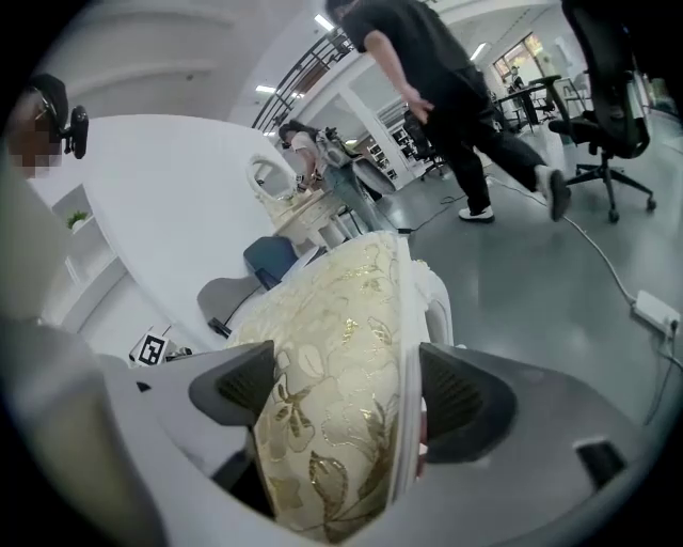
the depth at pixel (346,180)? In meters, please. 1.28
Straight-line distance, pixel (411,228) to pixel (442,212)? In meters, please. 0.36
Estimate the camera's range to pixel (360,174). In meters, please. 1.33
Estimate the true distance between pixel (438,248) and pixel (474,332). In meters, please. 0.71
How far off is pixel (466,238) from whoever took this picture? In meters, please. 0.96
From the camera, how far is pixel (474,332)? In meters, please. 0.54
